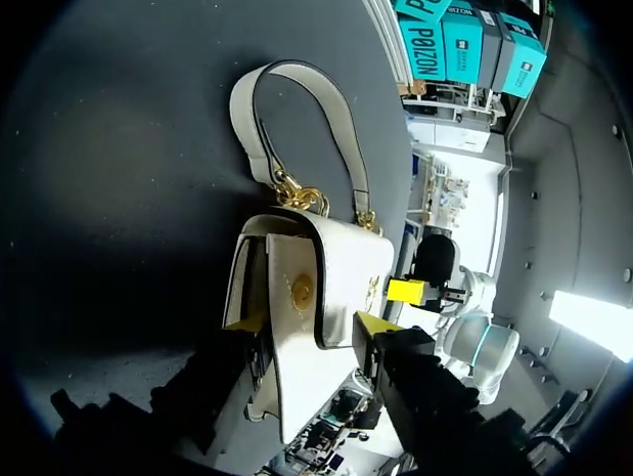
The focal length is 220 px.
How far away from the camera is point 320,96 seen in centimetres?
13.4

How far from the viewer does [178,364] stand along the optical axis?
80 millimetres

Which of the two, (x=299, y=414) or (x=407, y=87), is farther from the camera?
(x=407, y=87)

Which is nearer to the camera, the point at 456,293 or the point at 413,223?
the point at 456,293

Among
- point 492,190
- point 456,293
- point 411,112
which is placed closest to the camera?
point 456,293

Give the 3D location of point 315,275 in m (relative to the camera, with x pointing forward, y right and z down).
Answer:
(0.104, 0.000, 0.018)

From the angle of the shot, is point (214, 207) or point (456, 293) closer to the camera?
point (214, 207)

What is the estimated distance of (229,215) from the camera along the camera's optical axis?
9.9 centimetres

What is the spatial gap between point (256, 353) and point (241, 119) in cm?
9.9

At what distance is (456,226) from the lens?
14.537ft

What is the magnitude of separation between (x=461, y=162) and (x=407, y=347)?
5539 mm

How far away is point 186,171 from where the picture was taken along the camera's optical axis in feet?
0.24

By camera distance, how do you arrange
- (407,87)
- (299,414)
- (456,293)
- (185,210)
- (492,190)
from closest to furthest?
(185,210) < (299,414) < (456,293) < (407,87) < (492,190)

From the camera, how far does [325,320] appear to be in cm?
10.2

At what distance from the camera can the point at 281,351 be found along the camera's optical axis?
0.09m

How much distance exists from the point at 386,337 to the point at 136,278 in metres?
0.10

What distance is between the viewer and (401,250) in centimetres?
109.2

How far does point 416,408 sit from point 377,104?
33.4cm

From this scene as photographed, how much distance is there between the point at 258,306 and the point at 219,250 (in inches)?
1.32

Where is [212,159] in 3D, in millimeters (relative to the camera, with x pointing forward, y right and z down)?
(83, -46, -35)

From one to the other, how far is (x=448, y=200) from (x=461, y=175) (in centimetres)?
80.5

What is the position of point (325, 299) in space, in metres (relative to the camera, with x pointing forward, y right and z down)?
(0.101, 0.004, 0.029)

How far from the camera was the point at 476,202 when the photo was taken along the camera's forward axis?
13.992 ft
